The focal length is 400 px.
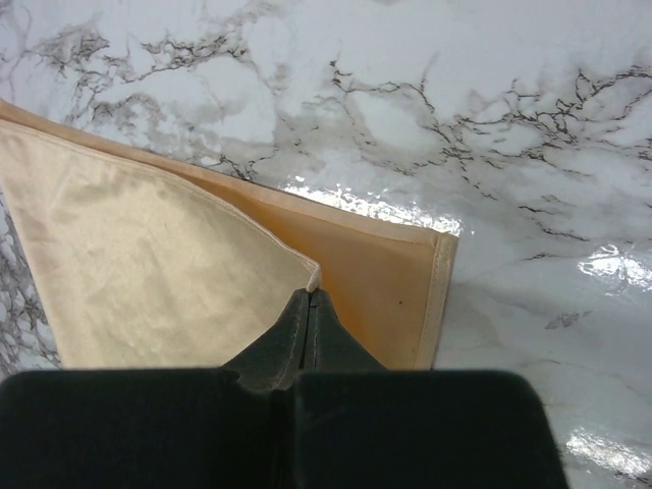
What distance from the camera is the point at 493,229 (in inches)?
7.18

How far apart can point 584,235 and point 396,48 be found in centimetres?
12.5

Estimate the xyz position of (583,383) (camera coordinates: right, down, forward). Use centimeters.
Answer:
(10.8, 5.8, 16.8)

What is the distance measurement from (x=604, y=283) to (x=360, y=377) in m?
0.170

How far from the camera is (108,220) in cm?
31.0

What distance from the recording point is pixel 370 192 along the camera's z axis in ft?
0.691

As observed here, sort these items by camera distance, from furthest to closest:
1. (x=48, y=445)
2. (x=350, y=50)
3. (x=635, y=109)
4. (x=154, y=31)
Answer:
(x=154, y=31) → (x=350, y=50) → (x=635, y=109) → (x=48, y=445)

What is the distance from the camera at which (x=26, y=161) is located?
14.15 inches

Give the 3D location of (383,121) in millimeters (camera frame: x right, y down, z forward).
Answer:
(28, -64, 205)

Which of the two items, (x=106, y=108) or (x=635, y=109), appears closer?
(x=635, y=109)

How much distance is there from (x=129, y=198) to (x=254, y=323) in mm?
139

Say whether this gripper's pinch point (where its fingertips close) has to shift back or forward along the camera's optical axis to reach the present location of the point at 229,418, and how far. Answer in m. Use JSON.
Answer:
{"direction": "back", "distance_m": 0.107}

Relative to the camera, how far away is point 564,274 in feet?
0.556

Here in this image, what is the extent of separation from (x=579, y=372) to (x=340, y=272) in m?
0.119

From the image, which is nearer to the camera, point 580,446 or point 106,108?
point 580,446

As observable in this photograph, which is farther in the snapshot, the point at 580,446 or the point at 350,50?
the point at 350,50

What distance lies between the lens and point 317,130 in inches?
8.83

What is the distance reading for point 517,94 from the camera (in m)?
0.175

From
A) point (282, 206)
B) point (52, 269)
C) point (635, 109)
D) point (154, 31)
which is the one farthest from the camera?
point (52, 269)

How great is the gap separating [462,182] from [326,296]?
3.74 inches

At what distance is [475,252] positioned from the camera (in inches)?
7.35

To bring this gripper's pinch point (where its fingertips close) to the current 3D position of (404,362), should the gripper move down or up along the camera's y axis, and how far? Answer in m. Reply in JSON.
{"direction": "down", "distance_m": 0.040}

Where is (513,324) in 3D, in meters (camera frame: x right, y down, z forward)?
(0.084, 0.035, 0.180)

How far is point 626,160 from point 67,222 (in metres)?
0.385

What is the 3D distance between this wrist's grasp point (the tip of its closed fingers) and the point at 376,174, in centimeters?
8.8

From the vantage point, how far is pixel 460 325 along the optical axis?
191 mm

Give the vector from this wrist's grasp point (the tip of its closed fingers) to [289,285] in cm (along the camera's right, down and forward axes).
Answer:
(-1.7, 0.3, 8.5)
